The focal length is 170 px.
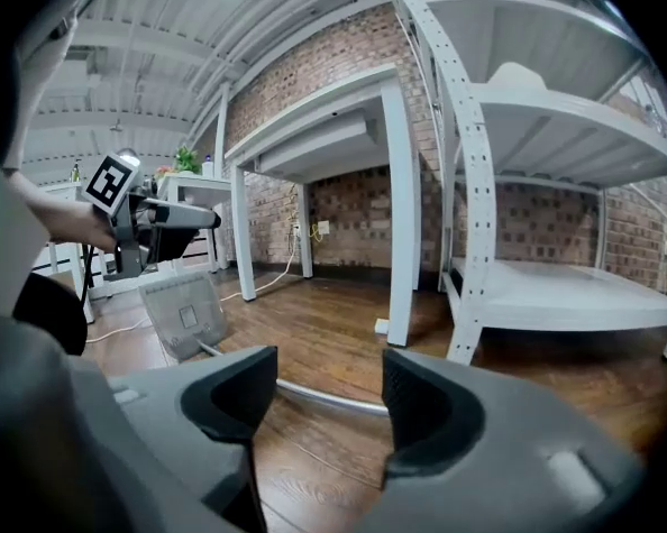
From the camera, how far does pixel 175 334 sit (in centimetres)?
37.7

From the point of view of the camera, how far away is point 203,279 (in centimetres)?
50.0

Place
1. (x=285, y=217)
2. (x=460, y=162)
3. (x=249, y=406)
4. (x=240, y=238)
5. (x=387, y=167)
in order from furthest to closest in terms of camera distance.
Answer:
(x=285, y=217) > (x=387, y=167) > (x=240, y=238) > (x=460, y=162) > (x=249, y=406)

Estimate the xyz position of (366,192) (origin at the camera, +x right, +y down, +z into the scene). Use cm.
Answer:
(19.7, -43.7, 94.2)

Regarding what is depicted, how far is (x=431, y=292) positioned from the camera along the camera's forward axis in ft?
2.645

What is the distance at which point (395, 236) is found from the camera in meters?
0.382

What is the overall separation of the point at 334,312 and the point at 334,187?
0.793 metres

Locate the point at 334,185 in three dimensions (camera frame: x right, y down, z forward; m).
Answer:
(0.006, -0.528, 1.039)

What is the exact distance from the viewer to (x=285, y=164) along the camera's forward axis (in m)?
0.610

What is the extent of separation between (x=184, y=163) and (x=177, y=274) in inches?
30.78

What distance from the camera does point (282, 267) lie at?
1.443m

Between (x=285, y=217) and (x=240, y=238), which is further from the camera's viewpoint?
(x=285, y=217)

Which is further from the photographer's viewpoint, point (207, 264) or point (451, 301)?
point (207, 264)

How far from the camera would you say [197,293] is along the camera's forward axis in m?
0.470

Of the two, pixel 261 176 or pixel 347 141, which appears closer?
pixel 347 141

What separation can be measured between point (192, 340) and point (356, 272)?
89.9cm

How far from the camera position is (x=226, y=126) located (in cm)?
161.9

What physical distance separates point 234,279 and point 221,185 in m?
0.734

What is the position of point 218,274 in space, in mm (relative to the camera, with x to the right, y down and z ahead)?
(-1171, 84, 1519)

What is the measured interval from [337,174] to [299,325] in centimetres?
88.1

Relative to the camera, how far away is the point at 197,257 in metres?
1.670

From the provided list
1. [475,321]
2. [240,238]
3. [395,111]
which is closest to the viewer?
[475,321]

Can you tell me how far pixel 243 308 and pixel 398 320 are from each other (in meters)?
0.672
